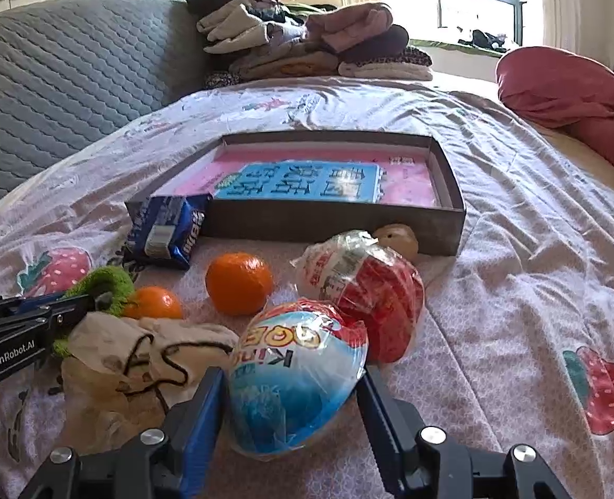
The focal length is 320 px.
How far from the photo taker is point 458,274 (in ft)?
0.668

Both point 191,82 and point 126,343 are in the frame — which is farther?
point 191,82

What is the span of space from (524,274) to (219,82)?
56.66 inches

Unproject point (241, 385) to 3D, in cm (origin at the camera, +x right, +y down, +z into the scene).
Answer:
(-2.0, 4.1, 9.1)

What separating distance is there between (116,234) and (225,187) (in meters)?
0.133

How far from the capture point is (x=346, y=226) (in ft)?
0.783

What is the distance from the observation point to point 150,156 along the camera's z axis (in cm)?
50.6

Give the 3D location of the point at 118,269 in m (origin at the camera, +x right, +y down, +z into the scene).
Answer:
(-0.134, 0.011, 0.202)

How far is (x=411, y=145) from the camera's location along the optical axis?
40.0cm

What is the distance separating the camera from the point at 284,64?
1241 millimetres

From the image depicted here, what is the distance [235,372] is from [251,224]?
17.3 centimetres

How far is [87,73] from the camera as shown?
72.4cm

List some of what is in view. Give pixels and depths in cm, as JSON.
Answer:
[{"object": "blue wrapped toy egg", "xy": [297, 374], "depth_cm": 8.8}, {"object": "red wrapped egg", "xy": [364, 285], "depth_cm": 14.6}, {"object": "small potato", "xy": [396, 238], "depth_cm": 20.8}]

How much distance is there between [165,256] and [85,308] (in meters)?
0.073

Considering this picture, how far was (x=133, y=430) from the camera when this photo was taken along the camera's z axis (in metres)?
0.102

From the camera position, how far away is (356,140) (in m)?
0.418

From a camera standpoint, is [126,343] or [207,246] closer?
[126,343]
